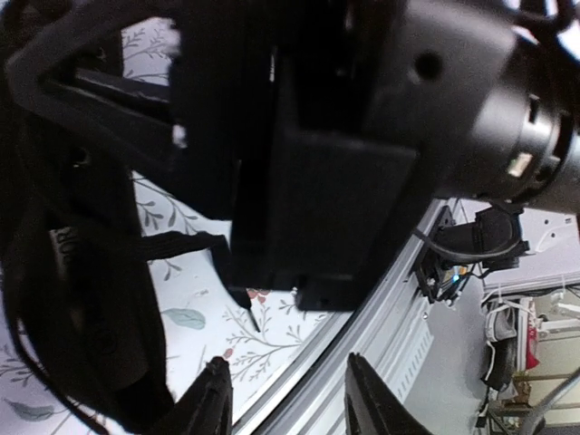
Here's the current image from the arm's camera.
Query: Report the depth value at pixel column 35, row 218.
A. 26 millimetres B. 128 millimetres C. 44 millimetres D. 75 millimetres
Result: D. 75 millimetres
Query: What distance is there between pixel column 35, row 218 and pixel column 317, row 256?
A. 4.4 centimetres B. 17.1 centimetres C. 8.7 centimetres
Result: C. 8.7 centimetres
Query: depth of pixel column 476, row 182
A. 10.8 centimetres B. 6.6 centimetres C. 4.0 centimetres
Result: B. 6.6 centimetres
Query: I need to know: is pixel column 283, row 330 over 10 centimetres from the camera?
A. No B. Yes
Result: B. Yes
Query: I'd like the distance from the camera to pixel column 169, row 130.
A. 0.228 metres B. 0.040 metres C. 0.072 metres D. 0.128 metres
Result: C. 0.072 metres
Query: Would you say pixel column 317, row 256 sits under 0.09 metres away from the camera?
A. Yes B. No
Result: A. Yes
